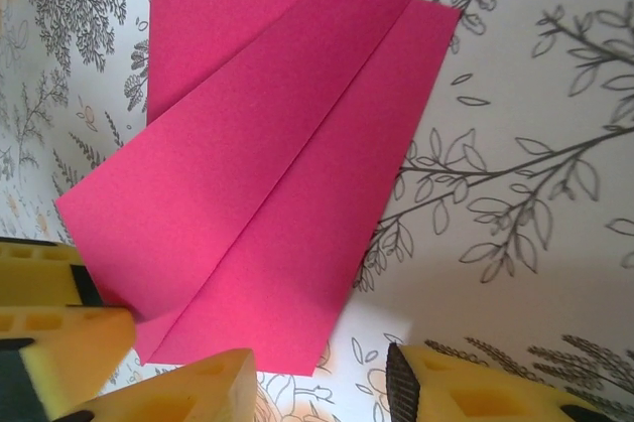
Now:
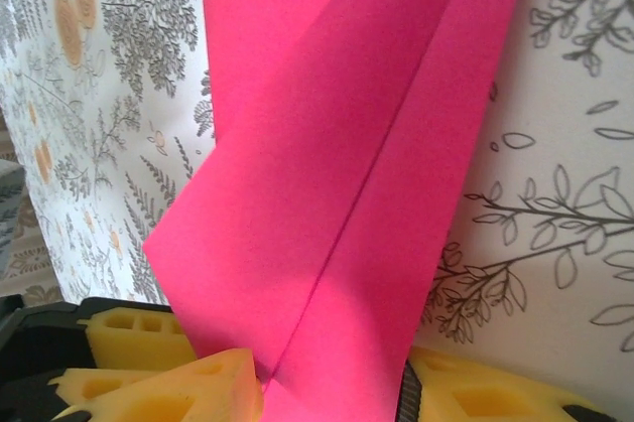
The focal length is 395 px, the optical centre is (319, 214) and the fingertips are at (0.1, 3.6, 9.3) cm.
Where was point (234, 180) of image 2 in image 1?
[165, 151]
